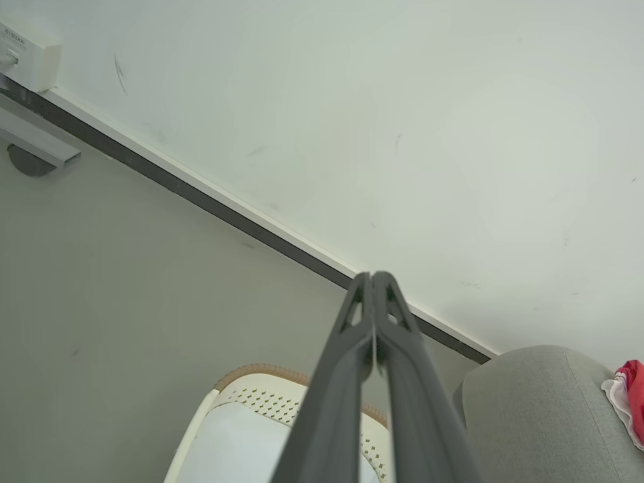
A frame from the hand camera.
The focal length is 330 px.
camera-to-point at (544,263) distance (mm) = 680
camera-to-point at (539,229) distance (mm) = 634
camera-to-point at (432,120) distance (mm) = 560
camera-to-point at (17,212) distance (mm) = 550
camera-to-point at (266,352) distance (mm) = 607
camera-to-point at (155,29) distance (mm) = 565
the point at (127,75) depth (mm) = 618
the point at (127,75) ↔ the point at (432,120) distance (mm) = 543
